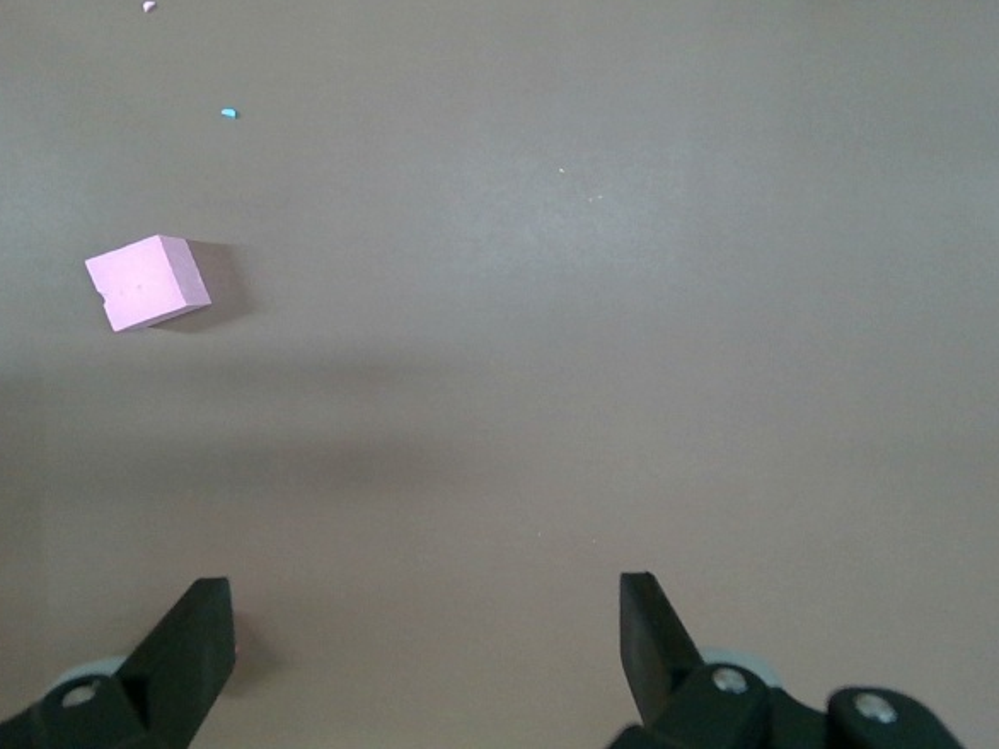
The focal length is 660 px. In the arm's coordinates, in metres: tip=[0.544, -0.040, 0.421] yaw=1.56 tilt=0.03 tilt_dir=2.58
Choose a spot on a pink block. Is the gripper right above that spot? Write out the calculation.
Pink block: at (150, 284)
Spot straight below the gripper: (447, 365)
Error right in the picture ≈ -0.230 m
Error up in the picture ≈ 0.075 m
Picture right, in the arm's axes = (cos(yaw), sin(yaw)) = (cos(1.56), sin(1.56)) = (0.011, 1.000)
Picture up, in the arm's axes = (-sin(yaw), cos(yaw)) = (-1.000, 0.011)
Move = error right * picture right + error up * picture up = -0.230 * (0.011, 1.000) + 0.075 * (-1.000, 0.011) = (-0.078, -0.229) m
New position = tip + move = (0.544, -0.040) + (-0.078, -0.229) = (0.466, -0.269) m
Distance to move = sqrt((-0.078)^2 + (-0.229)^2) = 0.242 m
Lined up (within 0.02 m)? 0.242 >= 0.02, so no
